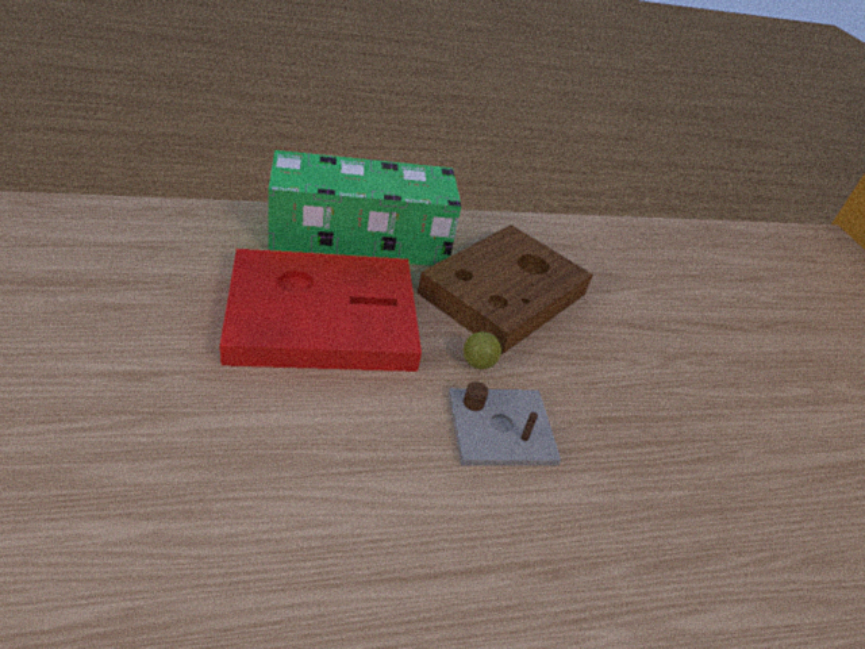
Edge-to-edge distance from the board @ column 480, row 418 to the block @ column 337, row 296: 4.1 cm
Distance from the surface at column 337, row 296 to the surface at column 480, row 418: 20.4 cm
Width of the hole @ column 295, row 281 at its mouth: 3.9 cm
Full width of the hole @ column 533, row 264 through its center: 4.1 cm
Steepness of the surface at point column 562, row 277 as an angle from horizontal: 0°
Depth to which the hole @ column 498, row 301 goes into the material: 0.8 cm
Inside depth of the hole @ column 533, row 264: 1.6 cm
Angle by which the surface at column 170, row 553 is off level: 0°
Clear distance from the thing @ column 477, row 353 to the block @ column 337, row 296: 4.7 cm
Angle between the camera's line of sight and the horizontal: 41°
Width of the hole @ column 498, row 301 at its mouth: 2.3 cm
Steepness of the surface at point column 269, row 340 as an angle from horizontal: 2°
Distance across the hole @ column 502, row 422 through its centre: 2.3 cm
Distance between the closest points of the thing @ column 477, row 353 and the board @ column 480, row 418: 2.6 cm
